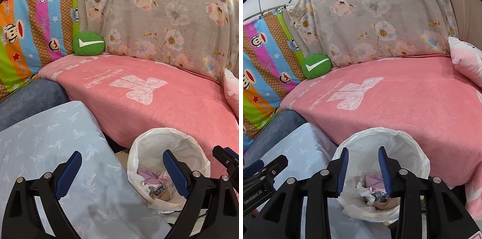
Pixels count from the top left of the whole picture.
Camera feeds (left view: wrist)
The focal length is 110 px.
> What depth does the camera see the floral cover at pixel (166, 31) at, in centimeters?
Approximately 61.2 centimeters.
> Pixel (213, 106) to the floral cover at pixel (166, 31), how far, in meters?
approx 0.649 meters
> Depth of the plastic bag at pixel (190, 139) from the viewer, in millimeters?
About 313 millimeters.
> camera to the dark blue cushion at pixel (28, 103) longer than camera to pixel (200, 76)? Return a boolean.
false
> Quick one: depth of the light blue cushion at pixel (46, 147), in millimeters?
I'd estimate 307 millimeters.
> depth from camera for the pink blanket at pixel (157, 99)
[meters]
Roughly 0.432 meters from the viewpoint.
